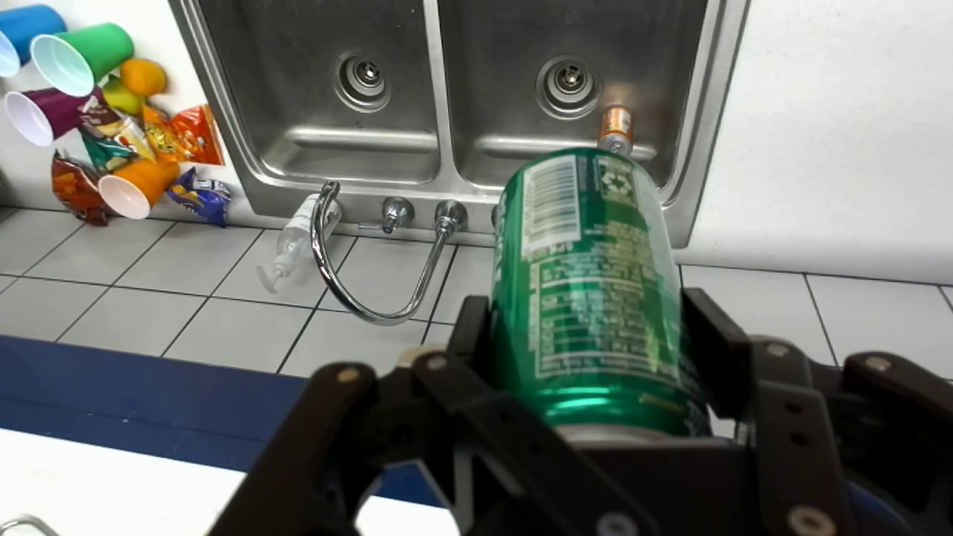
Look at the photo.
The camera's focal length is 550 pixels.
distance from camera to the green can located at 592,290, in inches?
5.3 inches

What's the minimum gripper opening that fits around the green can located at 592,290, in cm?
5.1 centimetres

